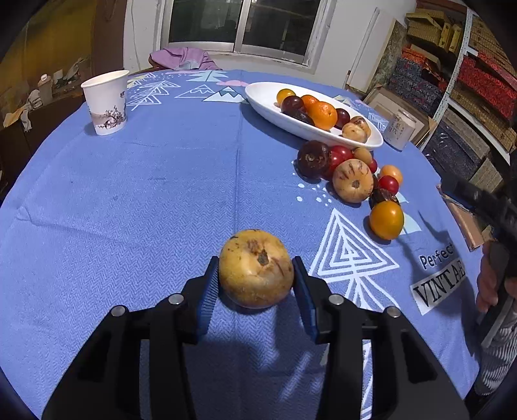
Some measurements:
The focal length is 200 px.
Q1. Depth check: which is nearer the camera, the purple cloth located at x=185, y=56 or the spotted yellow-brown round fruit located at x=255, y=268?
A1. the spotted yellow-brown round fruit

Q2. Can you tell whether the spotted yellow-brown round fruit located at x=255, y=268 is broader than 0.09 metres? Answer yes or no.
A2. no

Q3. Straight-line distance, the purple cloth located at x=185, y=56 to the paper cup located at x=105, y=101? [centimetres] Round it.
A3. roughly 94 centimetres

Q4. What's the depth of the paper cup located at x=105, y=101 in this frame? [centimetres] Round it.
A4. roughly 17 centimetres

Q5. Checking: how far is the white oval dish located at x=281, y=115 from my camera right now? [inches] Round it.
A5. roughly 9 inches

